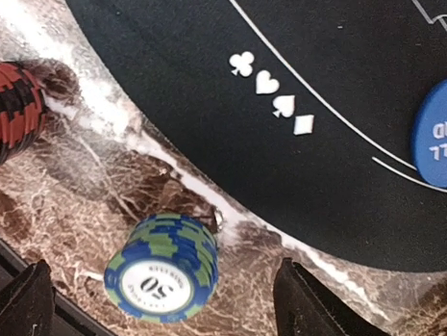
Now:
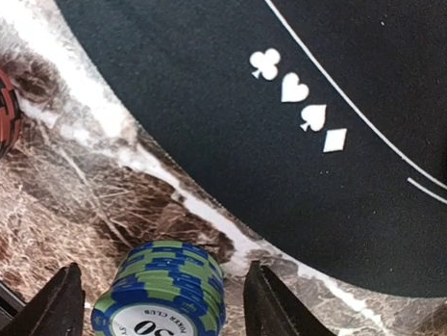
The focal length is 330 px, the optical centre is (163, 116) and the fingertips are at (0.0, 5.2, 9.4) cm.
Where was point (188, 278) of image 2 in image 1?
[185, 240]
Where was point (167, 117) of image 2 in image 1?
[165, 108]
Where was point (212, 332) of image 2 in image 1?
[206, 288]
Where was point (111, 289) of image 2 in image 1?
[122, 250]
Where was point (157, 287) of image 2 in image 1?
[159, 246]
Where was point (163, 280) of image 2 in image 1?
[164, 241]
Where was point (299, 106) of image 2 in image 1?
[271, 97]
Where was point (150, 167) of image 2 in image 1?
[152, 149]
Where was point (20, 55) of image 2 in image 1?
[46, 61]
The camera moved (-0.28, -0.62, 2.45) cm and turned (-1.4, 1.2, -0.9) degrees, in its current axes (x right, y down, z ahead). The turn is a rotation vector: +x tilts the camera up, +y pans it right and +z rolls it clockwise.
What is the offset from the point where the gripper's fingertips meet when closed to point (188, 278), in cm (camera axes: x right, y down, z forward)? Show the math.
Same point in image 1: (185, 240)
Lens distortion: too large to triangulate
Depth by eye ≈ 8.9 cm
Right of the camera ≈ 0.8 cm
Down from the camera ≈ 4.8 cm
From the fingertips = (right, down, depth) − fingertips = (0.8, 4.8, 8.9) − (0.0, 5.2, 9.4) = (0.8, -0.4, -0.5) cm
Between the fingers? yes
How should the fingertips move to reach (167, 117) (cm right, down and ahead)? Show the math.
Same point in image 1: (165, 108)
Lens distortion: small
Without the rotation = (165, 108) rotated by (1.4, -1.2, 0.9) degrees = (158, 100)
Disparity in y = 100 − 117 = -17 px
Pixels from centre = 100 − 116 = -16 px
Depth = (focal length × move down − pixels from centre × move ahead) ÷ disparity = (330 × (-0.62) − (-16) × 2.45) ÷ (-17) = (-204.6 − (-39.2)) ÷ (-17) = -165.4 ÷ (-17) = 9.7 cm
Right of the camera = (x − centre x) × depth ÷ focal length = (167 − 163) × 9.7 ÷ 330 = 0.1 cm
Down from the camera = (y − centre y) × depth ÷ focal length = (117 − 116) × 9.7 ÷ 330 = 0.0 cm
From the fingertips = (right, down, depth) − fingertips = (0.1, 0.0, 9.7) − (0.0, 5.2, 9.4) = (0.1, -5.2, 0.3) cm
Between the fingers? no
